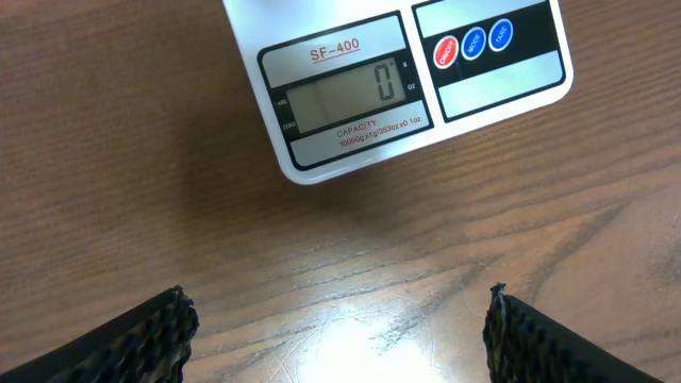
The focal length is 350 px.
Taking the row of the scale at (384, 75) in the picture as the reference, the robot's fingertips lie below it.
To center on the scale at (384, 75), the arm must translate right.
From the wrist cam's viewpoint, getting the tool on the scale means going up.
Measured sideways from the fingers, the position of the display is 1 centimeter right.
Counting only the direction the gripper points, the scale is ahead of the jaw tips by 9 centimeters.
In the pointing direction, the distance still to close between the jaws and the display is 9 centimeters.
